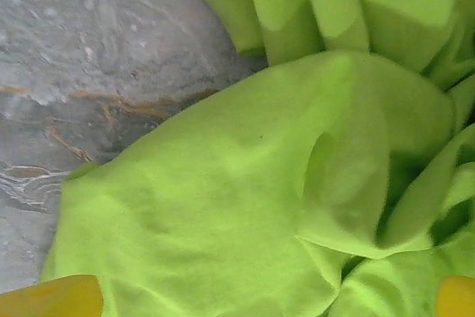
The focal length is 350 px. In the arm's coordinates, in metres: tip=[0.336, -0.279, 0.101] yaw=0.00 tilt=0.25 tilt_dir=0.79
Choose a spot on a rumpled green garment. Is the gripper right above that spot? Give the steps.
Rumpled green garment: pixel (223, 199)
Spot straight below the gripper: (244, 215)
Offset right in the image ≈ -0.009 m
Offset up in the image ≈ 0.008 m
Image right, in the arm's axes = (cos(yaw), sin(yaw)) = (cos(0.00), sin(0.00)) = (1.000, 0.000)
Image up, in the arm's axes = (-sin(yaw), cos(yaw)) = (0.000, 1.000)
Move = offset right × image right + offset up × image up = -0.009 × (1.000, 0.000) + 0.008 × (0.000, 1.000) = (-0.009, 0.008) m
New position = tip + move = (0.336, -0.279) + (-0.009, 0.008) = (0.327, -0.271) m
Length of the move = √((-0.009)² + 0.008²) = 0.012 m
Lined up (within 0.02 m)? 0.012 < 0.02, so yes
